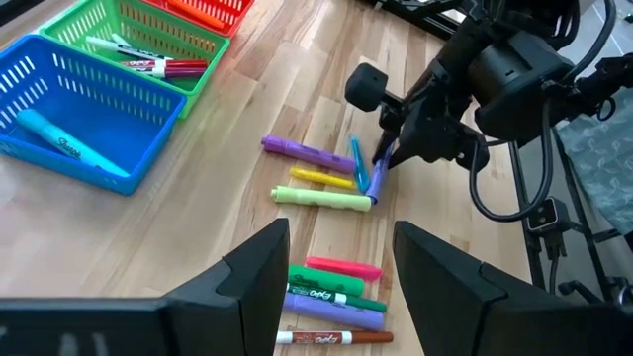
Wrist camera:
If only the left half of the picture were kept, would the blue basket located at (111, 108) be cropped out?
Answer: no
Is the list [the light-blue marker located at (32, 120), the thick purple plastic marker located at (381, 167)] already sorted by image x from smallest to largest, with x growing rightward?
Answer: yes
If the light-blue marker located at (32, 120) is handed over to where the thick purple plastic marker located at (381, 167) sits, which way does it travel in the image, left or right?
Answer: right
